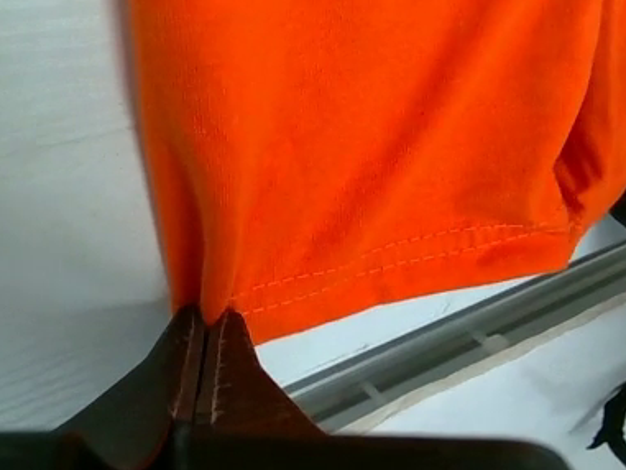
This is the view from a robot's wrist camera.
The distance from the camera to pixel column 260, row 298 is 6 inches.
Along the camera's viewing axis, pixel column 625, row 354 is 14 inches out.
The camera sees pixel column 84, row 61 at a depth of 4 inches.
